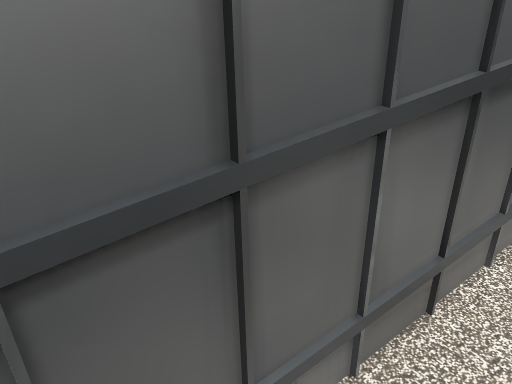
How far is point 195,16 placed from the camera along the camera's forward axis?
79.9cm

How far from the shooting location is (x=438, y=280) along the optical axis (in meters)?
1.927

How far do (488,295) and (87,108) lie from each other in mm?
2011

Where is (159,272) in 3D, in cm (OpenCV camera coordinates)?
(-20.0, 16.7, 96.7)

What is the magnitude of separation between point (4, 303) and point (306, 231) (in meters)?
0.729

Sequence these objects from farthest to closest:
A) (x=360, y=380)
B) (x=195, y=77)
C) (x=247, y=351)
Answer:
(x=360, y=380) → (x=247, y=351) → (x=195, y=77)

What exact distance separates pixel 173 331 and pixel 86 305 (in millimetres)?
246

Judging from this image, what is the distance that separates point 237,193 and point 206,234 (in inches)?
4.44

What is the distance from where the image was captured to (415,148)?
4.744 ft

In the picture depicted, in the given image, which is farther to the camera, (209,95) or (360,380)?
(360,380)

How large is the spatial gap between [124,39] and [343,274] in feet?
3.281

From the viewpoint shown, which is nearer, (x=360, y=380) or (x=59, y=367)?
(x=59, y=367)

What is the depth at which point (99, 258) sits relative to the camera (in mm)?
860

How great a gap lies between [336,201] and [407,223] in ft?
1.476

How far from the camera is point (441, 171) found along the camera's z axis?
1621 mm

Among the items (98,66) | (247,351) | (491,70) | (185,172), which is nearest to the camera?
(98,66)

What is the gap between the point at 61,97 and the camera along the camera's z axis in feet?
2.321

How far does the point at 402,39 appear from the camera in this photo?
114.8cm

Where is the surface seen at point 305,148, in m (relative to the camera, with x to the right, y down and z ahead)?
(0.113, -0.100, 1.067)

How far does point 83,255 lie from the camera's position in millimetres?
836

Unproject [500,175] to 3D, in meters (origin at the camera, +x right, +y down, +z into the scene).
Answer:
(1.045, -0.071, 1.993)

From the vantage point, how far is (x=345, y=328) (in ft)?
5.107

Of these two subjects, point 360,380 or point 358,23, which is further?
point 360,380
